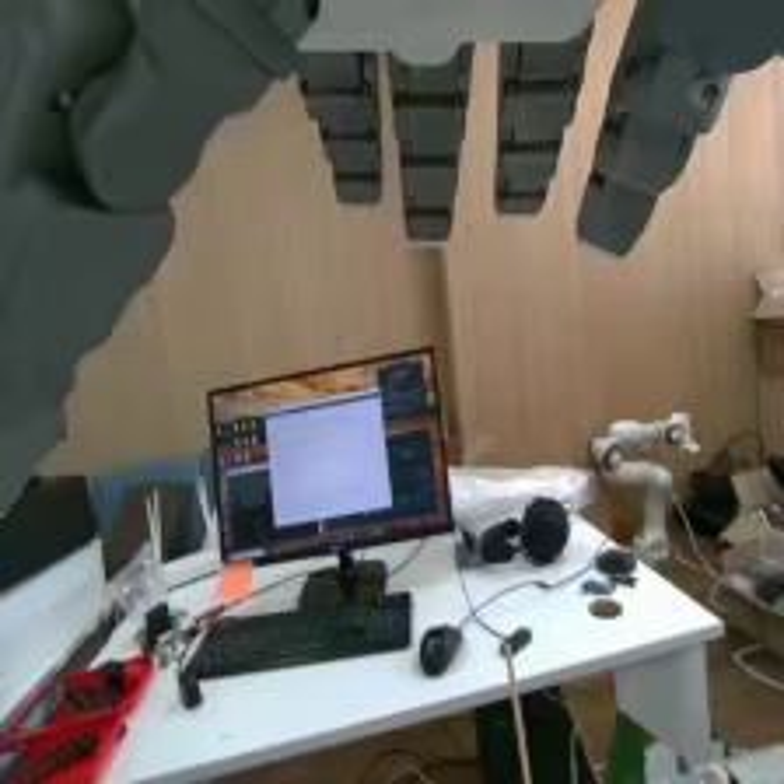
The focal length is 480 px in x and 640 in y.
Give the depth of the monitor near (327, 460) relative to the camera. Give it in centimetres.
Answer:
107.7 cm
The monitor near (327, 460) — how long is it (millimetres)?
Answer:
511 mm
